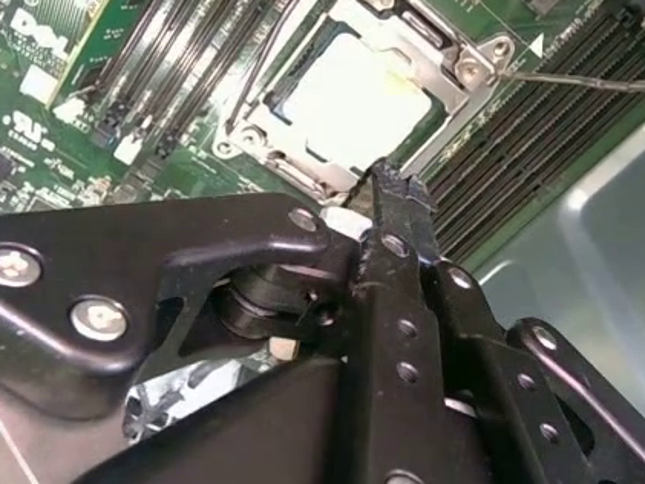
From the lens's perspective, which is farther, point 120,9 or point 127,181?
point 127,181

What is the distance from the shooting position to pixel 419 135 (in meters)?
0.23

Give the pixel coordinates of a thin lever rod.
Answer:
(593,81)

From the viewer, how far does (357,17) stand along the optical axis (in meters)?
0.20

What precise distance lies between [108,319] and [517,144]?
192 millimetres

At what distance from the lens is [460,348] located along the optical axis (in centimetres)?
10.2

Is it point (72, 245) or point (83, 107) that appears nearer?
point (72, 245)

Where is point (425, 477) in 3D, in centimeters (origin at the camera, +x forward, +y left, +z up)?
(6.6, -1.1, -2.6)

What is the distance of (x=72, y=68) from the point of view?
0.622 feet

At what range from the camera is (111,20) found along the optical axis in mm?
187

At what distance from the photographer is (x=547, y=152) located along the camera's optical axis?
0.760ft

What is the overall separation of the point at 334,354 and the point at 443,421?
0.02 metres

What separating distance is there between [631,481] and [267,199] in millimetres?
77

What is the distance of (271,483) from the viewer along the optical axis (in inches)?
2.57

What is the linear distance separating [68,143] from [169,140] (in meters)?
0.04

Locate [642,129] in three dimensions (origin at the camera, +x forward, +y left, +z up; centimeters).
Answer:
(22.6, -12.2, 4.3)

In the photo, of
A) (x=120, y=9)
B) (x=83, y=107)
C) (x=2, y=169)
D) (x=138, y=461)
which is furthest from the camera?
(x=2, y=169)

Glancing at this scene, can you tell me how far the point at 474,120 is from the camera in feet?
0.75
